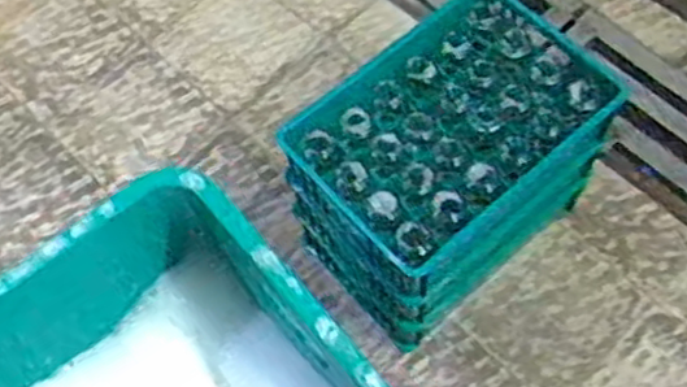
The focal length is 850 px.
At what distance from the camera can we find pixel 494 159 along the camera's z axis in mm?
1455

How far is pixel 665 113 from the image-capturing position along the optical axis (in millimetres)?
2001

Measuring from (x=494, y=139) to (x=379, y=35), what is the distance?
25.41 inches

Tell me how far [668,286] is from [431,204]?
68.6 cm

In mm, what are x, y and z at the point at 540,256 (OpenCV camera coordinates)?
(406, 129, 1763)

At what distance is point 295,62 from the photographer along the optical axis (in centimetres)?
198.7

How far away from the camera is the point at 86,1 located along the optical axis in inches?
81.54

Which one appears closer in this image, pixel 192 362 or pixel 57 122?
pixel 192 362

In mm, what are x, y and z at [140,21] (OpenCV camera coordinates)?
(-484, -411, 2022)

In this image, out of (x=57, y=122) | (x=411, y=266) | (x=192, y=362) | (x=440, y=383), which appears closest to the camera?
(x=192, y=362)

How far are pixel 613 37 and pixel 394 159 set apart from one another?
2.904 feet

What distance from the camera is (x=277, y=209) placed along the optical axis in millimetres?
1800

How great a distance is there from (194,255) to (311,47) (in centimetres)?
120.1

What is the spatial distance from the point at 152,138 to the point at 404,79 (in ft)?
2.230

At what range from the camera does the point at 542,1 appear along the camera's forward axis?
2.218m

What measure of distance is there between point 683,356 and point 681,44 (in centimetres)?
79.2

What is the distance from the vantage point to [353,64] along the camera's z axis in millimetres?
1974

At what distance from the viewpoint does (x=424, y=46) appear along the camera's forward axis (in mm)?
1489

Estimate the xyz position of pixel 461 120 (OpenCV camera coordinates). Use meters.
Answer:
(0.203, -0.127, 1.464)

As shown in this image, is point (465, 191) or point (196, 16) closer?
point (465, 191)

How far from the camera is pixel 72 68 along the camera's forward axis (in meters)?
1.978

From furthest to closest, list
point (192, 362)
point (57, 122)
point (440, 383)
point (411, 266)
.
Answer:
point (57, 122) > point (440, 383) > point (411, 266) > point (192, 362)

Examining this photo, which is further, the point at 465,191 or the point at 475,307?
the point at 475,307
